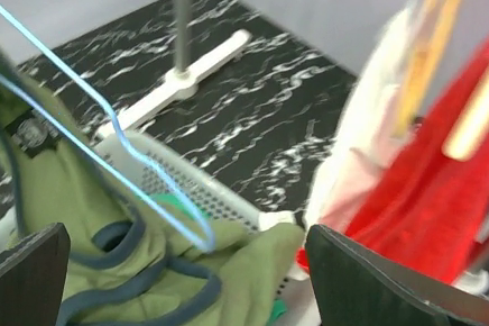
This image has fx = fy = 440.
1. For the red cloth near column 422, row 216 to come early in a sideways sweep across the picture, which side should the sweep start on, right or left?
Right
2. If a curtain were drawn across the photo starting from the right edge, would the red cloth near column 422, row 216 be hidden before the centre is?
Yes
